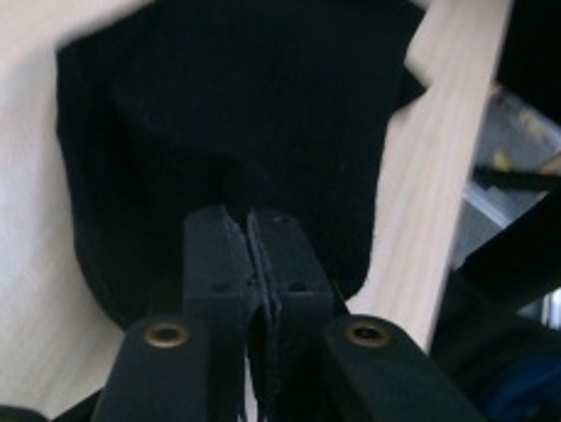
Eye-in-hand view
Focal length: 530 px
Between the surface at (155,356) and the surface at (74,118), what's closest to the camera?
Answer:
the surface at (155,356)
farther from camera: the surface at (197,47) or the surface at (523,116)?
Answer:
the surface at (523,116)
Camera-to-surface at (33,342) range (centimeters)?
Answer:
11.0 cm
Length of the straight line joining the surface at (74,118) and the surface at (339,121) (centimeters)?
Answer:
9.1 cm
